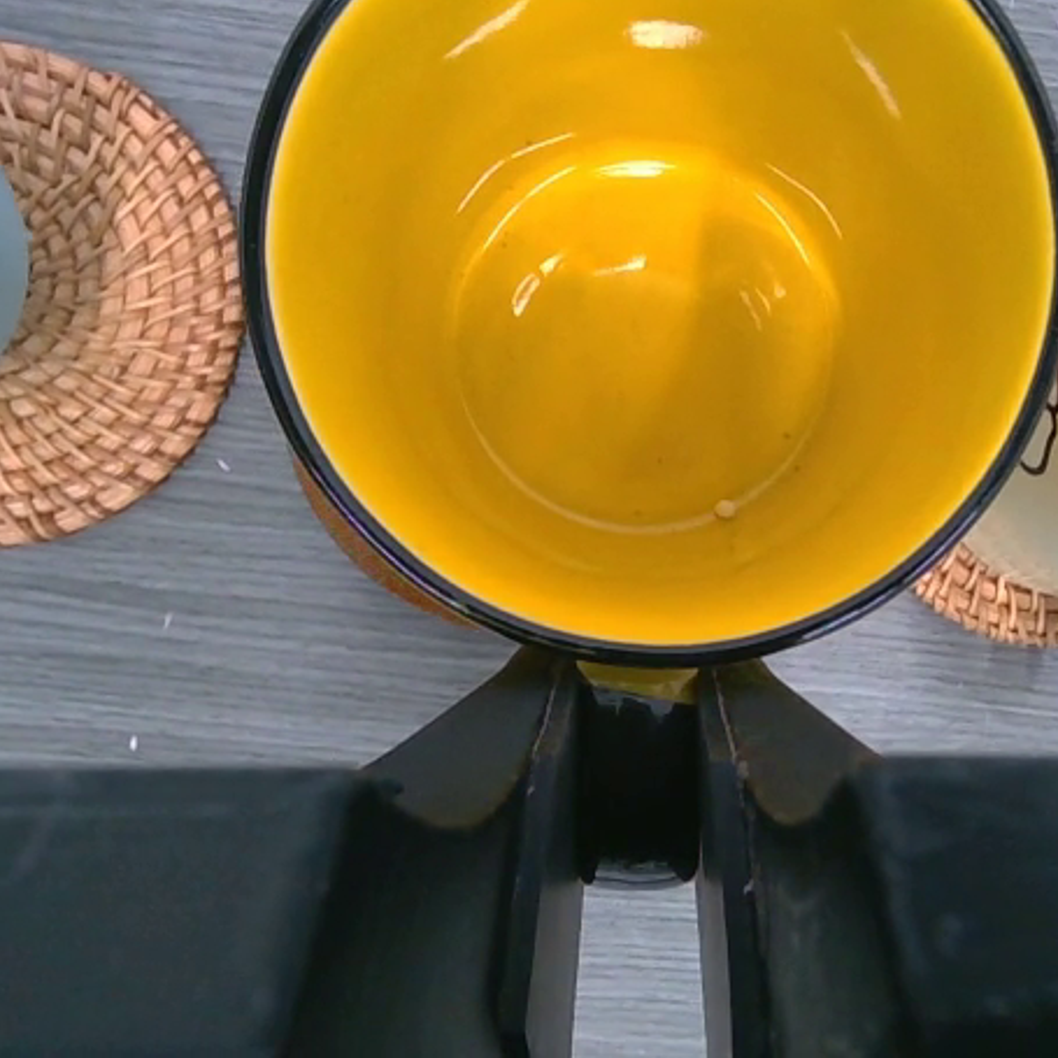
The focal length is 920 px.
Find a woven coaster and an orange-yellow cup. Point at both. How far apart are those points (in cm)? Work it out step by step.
Woven coaster: at (110, 382), depth ~ 18.9 cm
Orange-yellow cup: at (656, 256), depth ~ 14.9 cm
Offset across the image ~ 11.5 cm
Depth offset = 18.9 - 14.9 = 4.0 cm
Distance = sqrt(offset across the image**2 + depth offset**2) = sqrt(11.5**2 + 4.0**2) = 12.2 cm
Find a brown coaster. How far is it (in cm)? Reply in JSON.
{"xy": [961, 587], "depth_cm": 21.4}
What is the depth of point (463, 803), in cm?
7.0
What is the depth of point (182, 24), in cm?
19.8
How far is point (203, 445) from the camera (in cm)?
19.8
